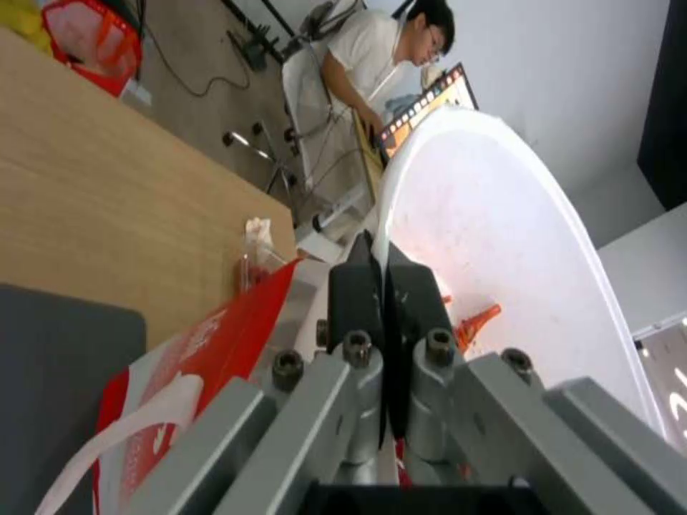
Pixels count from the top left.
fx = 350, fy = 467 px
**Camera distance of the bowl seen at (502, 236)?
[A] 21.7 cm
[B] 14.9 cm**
A

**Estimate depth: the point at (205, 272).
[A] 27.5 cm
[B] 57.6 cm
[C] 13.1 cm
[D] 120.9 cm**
B

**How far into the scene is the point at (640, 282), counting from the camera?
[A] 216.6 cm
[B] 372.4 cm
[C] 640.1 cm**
B

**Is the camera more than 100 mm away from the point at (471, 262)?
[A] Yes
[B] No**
A

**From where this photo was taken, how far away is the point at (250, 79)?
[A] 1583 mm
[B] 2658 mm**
B

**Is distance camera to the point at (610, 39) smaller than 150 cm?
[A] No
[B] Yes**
A

